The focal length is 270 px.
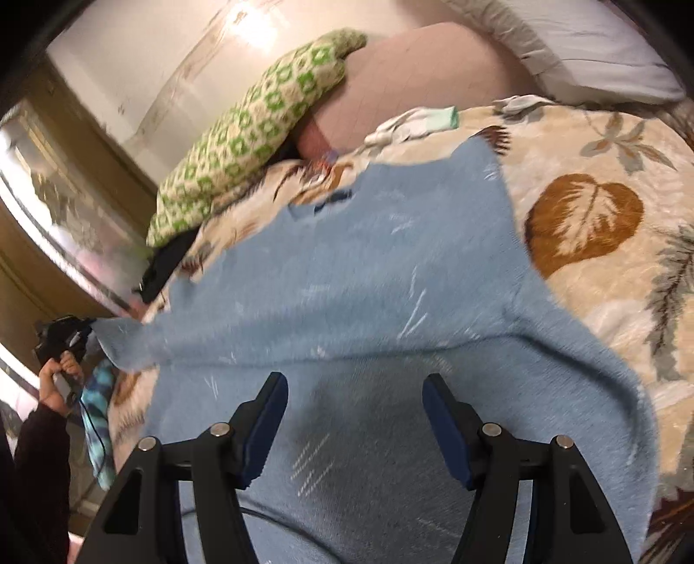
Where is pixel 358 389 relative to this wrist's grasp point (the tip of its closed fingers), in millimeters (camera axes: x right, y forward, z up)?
(3, 35, -18)

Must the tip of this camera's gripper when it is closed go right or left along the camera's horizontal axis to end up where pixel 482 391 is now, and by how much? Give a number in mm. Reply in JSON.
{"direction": "right", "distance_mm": 69}

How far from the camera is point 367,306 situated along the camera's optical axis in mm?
197

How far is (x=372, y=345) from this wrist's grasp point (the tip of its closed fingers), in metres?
0.046

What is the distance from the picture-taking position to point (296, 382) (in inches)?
7.51

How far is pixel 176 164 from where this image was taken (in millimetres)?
962

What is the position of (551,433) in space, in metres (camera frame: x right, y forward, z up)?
(0.097, 0.092, -0.063)

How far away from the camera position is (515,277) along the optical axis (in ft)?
0.472

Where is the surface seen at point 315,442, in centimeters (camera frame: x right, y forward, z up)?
(-2.5, 15.9, -9.1)

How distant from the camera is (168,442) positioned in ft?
0.734

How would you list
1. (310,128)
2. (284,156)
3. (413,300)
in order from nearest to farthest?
(413,300) < (310,128) < (284,156)

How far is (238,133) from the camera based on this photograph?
43.1cm

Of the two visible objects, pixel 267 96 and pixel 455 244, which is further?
pixel 267 96

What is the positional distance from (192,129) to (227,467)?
124.9 centimetres

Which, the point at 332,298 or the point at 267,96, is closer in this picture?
the point at 332,298

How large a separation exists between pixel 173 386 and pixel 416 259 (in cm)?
32.5

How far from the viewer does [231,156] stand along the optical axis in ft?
1.520

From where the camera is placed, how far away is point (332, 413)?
6.48 inches

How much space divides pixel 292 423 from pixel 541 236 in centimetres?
24.1

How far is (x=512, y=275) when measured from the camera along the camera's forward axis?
0.479 ft

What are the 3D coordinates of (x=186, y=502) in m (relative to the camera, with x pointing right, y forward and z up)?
(-0.158, 0.165, -0.189)

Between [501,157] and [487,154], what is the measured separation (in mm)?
58

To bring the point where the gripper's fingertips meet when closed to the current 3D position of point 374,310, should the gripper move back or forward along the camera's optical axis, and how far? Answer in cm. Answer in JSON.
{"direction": "forward", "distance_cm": 6.2}

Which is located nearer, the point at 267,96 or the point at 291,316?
the point at 291,316

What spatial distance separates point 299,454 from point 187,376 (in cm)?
20.4

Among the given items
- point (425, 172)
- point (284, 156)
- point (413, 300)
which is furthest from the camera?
point (284, 156)

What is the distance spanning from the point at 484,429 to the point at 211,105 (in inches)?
46.16
